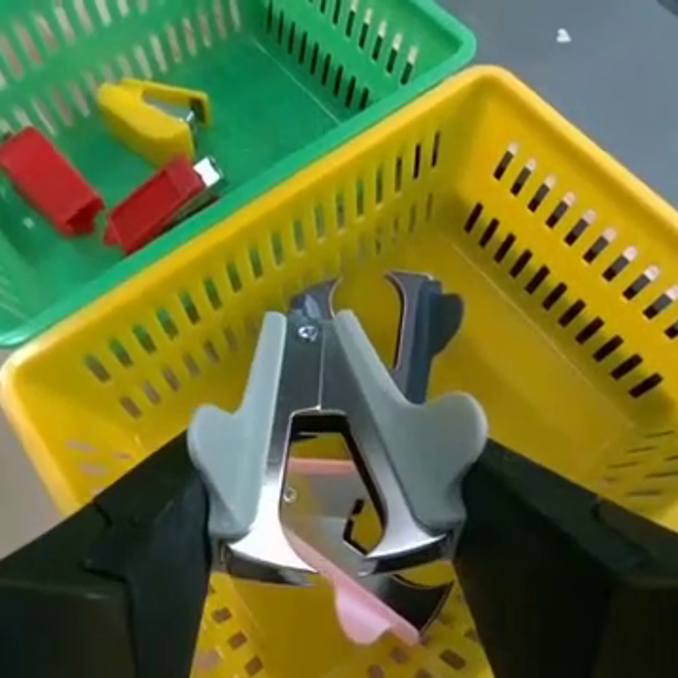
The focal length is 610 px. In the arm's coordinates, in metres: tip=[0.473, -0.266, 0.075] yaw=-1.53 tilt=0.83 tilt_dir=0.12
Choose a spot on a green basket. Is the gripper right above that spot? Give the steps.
Green basket: pixel (308, 67)
Where the gripper would land: (335, 443)
Error right in the picture: about -0.003 m
Error up in the picture: about 0.161 m
Picture right, in the arm's axes = (cos(yaw), sin(yaw)) = (cos(-1.53), sin(-1.53)) = (0.041, -0.999)
Picture up, in the arm's axes = (-sin(yaw), cos(yaw)) = (0.999, 0.041)
Move = error right * picture right + error up * picture up = -0.003 * (0.041, -0.999) + 0.161 * (0.999, 0.041) = (0.161, 0.010) m
Target = tip + move = (0.473, -0.266) + (0.161, 0.010) = (0.634, -0.256) m
Length of the move = sqrt(0.161^2 + 0.010^2) = 0.161 m
Lined up (within 0.02 m)? 0.161 >= 0.02, so no
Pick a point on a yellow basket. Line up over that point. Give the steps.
Yellow basket: pixel (644, 367)
Where the gripper would land: (335, 443)
Error right in the picture: about 0.085 m
Error up in the picture: about 0.035 m
Picture right, in the arm's axes = (cos(yaw), sin(yaw)) = (cos(-1.53), sin(-1.53)) = (0.041, -0.999)
Picture up, in the arm's axes = (-sin(yaw), cos(yaw)) = (0.999, 0.041)
Move = error right * picture right + error up * picture up = 0.085 * (0.041, -0.999) + 0.035 * (0.999, 0.041) = (0.038, -0.083) m
Target = tip + move = (0.473, -0.266) + (0.038, -0.083) = (0.511, -0.349) m
Length of the move = sqrt(0.038^2 + (-0.083)^2) = 0.091 m
Lined up already (within 0.02 m)? 0.091 >= 0.02, so no
